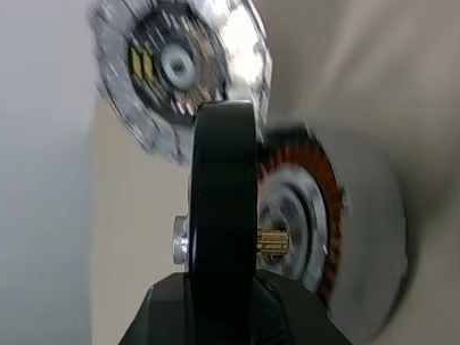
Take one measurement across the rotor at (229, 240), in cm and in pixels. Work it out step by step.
True size: about 1.3 cm
Edge pixels: (189, 240), (256, 241)
Size in the image = sqrt((256 - 189)^2 + (241 - 240)^2) = 67 px
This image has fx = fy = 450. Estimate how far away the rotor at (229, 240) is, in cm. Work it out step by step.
Depth = focal length * true size / size in the image = 450 * 1.3 / 67 = 8.7 cm
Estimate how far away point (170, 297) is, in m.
0.081
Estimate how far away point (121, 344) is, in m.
0.075
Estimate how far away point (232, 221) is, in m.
0.090
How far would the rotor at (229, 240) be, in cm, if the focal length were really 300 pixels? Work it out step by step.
Depth = focal length * true size / size in the image = 300 * 1.3 / 67 = 5.8 cm
